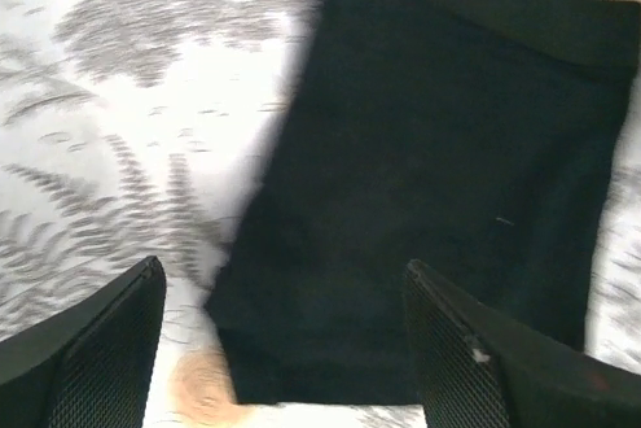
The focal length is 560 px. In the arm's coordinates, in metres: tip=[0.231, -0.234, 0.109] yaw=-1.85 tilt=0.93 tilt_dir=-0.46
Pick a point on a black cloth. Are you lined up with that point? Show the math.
Black cloth: at (442, 158)
Going straight down, the gripper lands at: (234, 250)
Error right in the picture ~ 0.100 m
Error up in the picture ~ 0.044 m
Picture right, in the arm's axes = (cos(yaw), sin(yaw)) = (cos(-1.85), sin(-1.85)) = (-0.276, -0.961)
Picture up, in the arm's axes = (-sin(yaw), cos(yaw)) = (0.961, -0.276)
Move = error right * picture right + error up * picture up = 0.100 * (-0.276, -0.961) + 0.044 * (0.961, -0.276) = (0.015, -0.108) m
Goal = tip + move = (0.231, -0.234) + (0.015, -0.108) = (0.246, -0.342) m
Distance to move = sqrt(0.015**2 + (-0.108)**2) = 0.109 m
Lined up (within 0.02 m)? 0.109 >= 0.02, so no
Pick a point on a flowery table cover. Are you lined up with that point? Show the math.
Flowery table cover: at (22, 39)
Going straight down, the gripper lands at: (234, 250)
Error right in the picture ~ -0.090 m
Error up in the picture ~ 0.089 m
Picture right, in the arm's axes = (cos(yaw), sin(yaw)) = (cos(-1.85), sin(-1.85)) = (-0.276, -0.961)
Picture up, in the arm's axes = (-sin(yaw), cos(yaw)) = (0.961, -0.276)
Move = error right * picture right + error up * picture up = -0.090 * (-0.276, -0.961) + 0.089 * (0.961, -0.276) = (0.110, 0.062) m
Goal = tip + move = (0.231, -0.234) + (0.110, 0.062) = (0.341, -0.172) m
Distance to move = sqrt(0.110**2 + 0.062**2) = 0.126 m
Lined up (within 0.02 m)? 0.126 >= 0.02, so no
